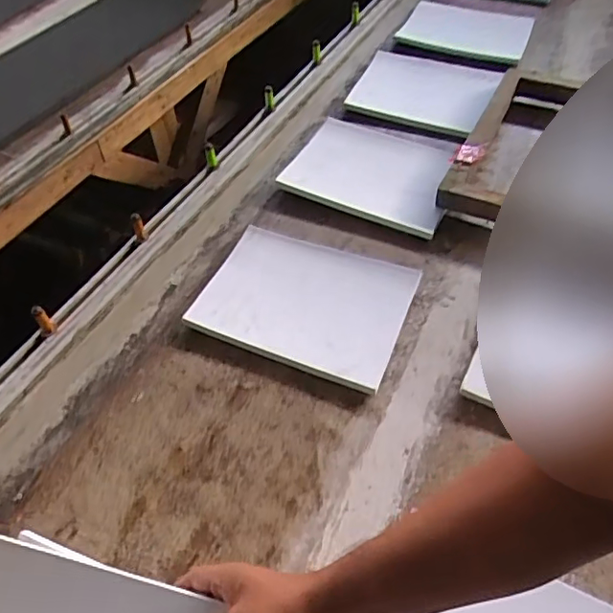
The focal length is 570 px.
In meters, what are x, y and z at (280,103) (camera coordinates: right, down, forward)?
(-0.047, -0.360, 1.010)

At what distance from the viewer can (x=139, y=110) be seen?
124.6cm

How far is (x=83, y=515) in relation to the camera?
610 millimetres

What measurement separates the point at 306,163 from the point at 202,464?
1.760ft

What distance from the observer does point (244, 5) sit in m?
1.381

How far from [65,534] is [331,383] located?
13.11 inches

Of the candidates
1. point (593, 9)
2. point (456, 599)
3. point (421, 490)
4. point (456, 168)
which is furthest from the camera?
point (593, 9)

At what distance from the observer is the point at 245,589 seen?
0.465 metres

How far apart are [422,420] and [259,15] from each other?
1214 millimetres

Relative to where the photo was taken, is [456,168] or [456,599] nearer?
[456,599]

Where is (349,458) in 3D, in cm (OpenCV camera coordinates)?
(4.7, 16.9, 63.0)

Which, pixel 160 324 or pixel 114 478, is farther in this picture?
pixel 160 324

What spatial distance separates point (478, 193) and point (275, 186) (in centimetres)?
31.6

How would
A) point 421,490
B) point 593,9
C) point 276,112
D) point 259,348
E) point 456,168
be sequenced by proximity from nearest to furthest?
point 421,490
point 259,348
point 456,168
point 276,112
point 593,9

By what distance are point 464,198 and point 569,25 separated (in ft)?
1.963

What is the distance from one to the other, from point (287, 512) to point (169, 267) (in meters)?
0.427

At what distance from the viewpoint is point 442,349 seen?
716 mm

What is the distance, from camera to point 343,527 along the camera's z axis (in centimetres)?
59.0

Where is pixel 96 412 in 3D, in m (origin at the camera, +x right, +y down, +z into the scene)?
(-0.256, 0.129, 0.692)

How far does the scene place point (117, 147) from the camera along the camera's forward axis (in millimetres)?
1234

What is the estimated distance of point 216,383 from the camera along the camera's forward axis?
2.307 ft

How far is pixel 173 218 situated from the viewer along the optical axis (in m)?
0.844

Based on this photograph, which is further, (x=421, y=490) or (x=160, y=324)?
(x=160, y=324)
